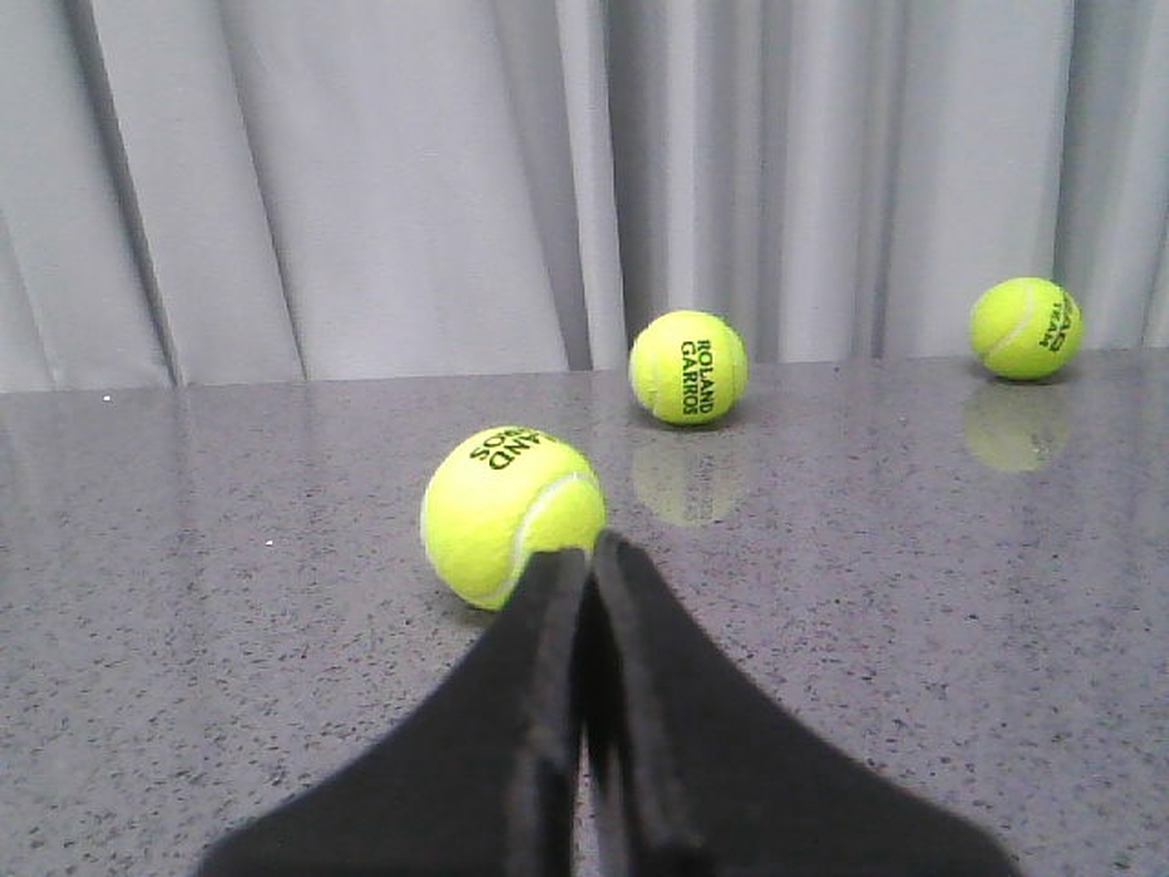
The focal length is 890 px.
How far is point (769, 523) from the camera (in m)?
0.400
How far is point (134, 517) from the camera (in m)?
0.448
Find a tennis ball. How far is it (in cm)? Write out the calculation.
Position in the image: (514, 494)
Opposite edges: (429, 556), (585, 459)
Size in pixels = √((585 − 429)² + (556 − 459)²) = 184 px
Physical size ≈ 6.6 cm
Distance = focal length × physical size / size in pixels = 890 × 6.6 / 184 = 31.9 cm
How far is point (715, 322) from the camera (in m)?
0.522
